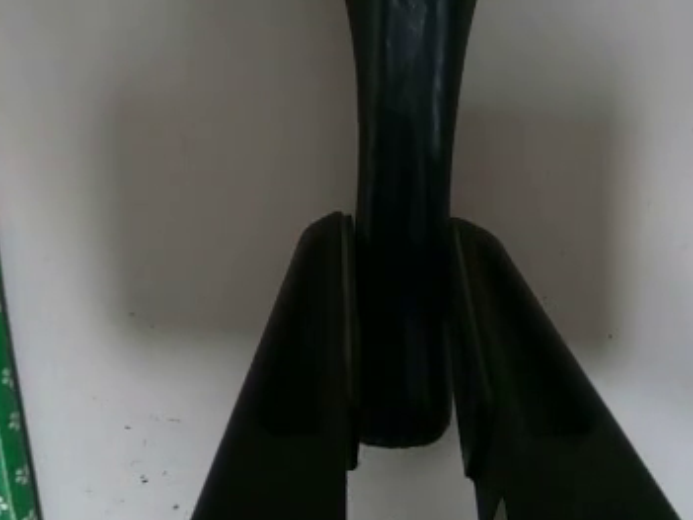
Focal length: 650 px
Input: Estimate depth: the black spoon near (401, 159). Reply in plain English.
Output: It's about 0.103 meters away.
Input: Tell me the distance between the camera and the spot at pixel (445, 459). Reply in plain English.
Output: Roughly 0.136 meters.
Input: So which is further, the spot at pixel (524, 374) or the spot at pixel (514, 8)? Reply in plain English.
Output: My answer is the spot at pixel (514, 8).
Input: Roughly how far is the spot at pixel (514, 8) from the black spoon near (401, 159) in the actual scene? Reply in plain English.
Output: Looks like 0.038 meters.
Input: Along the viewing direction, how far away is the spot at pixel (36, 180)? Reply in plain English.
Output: Close to 0.124 meters.
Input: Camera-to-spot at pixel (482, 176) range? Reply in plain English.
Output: Roughly 0.123 meters from the viewpoint.
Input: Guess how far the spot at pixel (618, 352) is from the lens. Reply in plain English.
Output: Estimated at 0.131 meters.
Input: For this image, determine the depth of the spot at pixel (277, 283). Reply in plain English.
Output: The spot at pixel (277, 283) sits about 0.129 meters away.
